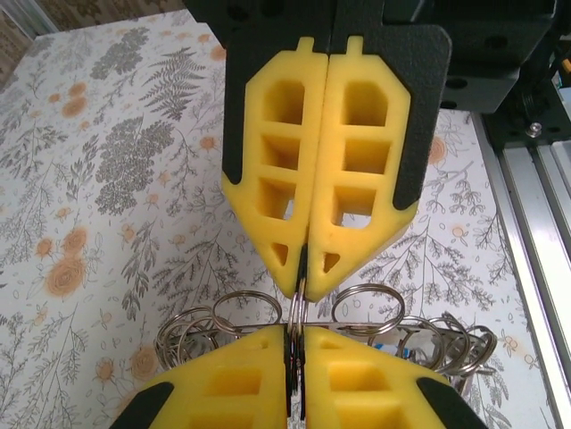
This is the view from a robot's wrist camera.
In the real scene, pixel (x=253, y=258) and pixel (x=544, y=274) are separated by 24.7 cm, point to point.
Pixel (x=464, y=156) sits 34.3 cm from the camera.
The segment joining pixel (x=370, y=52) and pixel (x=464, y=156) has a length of 30.8 cm.
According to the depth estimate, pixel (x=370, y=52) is 7.8 cm from the camera.
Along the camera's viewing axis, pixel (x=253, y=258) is 33.4 cm out.
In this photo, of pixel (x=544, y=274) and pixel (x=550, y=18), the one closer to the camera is pixel (x=550, y=18).
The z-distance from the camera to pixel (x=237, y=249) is 34.2 cm.
